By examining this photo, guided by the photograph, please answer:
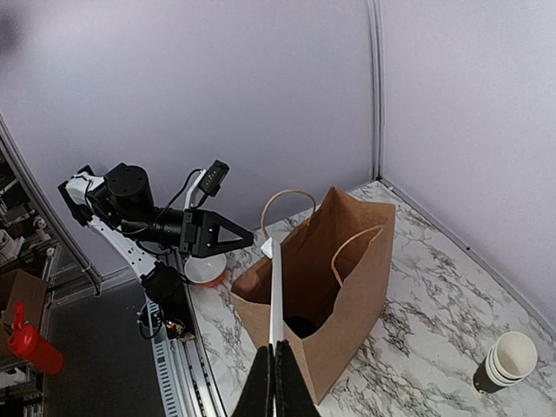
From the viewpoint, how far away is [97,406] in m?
0.516

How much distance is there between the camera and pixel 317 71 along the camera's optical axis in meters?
0.775

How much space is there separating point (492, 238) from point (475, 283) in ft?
0.412

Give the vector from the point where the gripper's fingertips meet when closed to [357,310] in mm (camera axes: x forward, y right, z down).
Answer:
(323, 127, 104)

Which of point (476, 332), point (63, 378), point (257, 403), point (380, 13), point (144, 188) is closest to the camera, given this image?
point (257, 403)

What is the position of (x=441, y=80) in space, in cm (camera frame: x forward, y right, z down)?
(62.1, 42.6, -31.3)

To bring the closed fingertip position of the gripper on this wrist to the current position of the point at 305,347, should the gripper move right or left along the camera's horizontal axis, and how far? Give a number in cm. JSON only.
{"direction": "right", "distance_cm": 3.8}

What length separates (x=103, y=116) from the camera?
2.032 ft

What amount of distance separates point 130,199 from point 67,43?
46.0cm

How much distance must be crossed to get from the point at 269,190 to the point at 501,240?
68.1cm

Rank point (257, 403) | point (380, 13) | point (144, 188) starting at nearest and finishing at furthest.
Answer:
1. point (257, 403)
2. point (144, 188)
3. point (380, 13)

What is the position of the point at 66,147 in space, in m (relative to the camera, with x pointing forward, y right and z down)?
(0.612, -0.503, -0.145)

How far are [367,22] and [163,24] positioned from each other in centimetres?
57.3

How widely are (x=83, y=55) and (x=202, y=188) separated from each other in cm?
45.6

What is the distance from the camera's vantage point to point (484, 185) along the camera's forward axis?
0.608 m

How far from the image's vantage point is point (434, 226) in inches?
31.18

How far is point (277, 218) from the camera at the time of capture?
0.994m

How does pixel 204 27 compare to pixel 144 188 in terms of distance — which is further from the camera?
pixel 204 27

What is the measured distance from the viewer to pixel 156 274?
635 millimetres

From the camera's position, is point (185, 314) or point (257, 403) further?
point (185, 314)

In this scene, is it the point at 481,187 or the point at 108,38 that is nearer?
the point at 108,38

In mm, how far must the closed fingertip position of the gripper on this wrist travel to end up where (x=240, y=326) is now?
614

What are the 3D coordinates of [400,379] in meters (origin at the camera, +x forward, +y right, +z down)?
(0.491, 0.259, 0.344)

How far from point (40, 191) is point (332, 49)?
0.884 meters

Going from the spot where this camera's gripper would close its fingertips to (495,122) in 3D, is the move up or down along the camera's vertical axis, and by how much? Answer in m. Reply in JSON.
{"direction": "up", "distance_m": 0.237}

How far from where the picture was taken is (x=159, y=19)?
21.88 inches

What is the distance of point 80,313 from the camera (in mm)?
746
